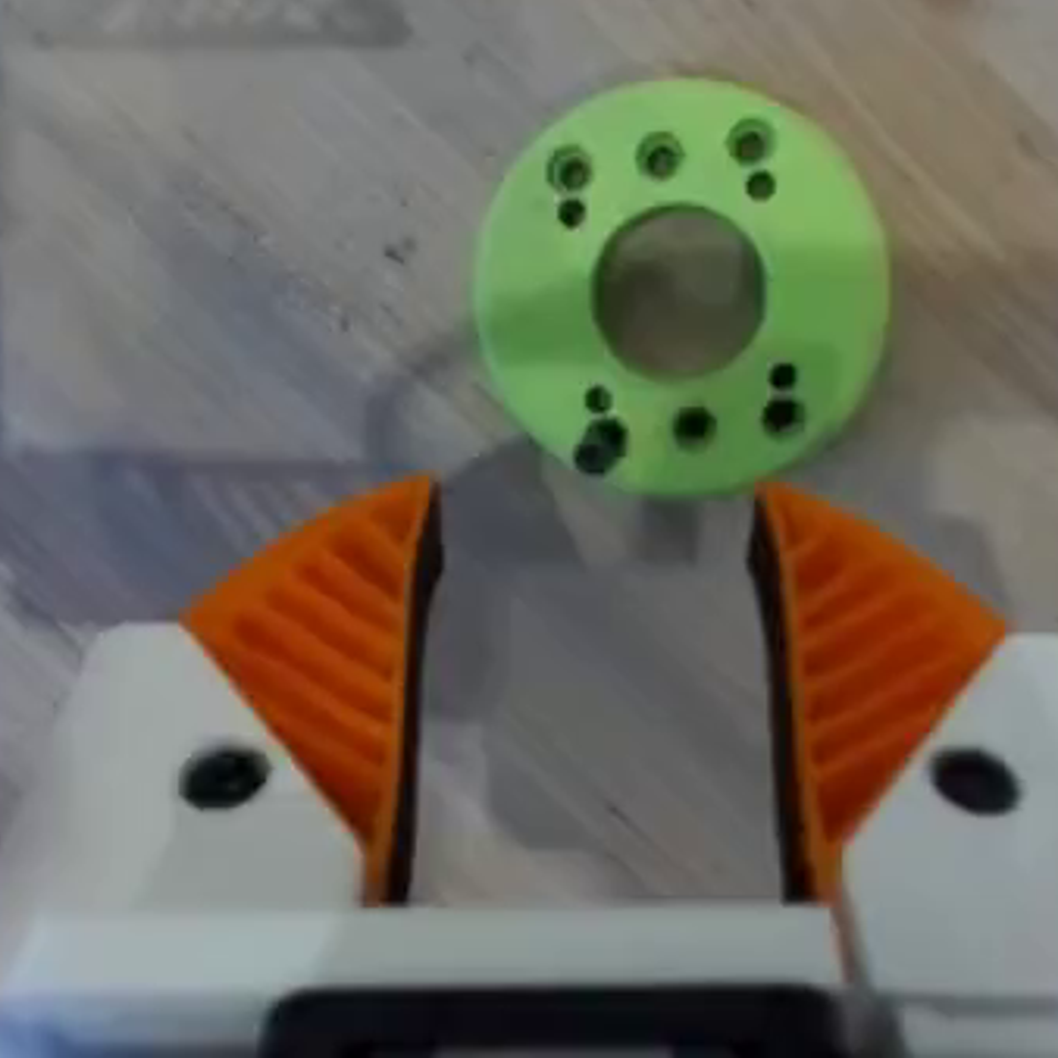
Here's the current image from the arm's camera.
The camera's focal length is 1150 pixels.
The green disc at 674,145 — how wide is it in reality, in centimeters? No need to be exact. 9 cm
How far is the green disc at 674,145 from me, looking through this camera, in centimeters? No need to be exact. 24 cm
